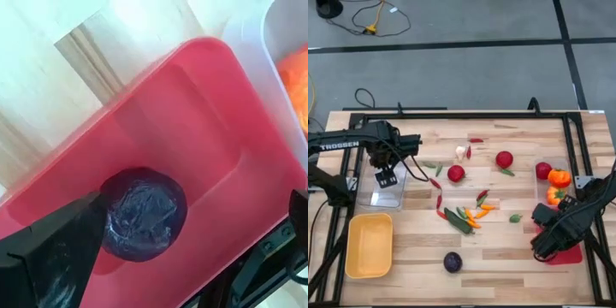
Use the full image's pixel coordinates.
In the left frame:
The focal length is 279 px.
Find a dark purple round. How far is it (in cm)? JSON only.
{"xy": [145, 215], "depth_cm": 16.7}
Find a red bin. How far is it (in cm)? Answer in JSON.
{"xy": [178, 112], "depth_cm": 20.7}
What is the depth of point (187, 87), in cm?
20.3
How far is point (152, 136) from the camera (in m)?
0.208
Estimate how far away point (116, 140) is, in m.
0.202
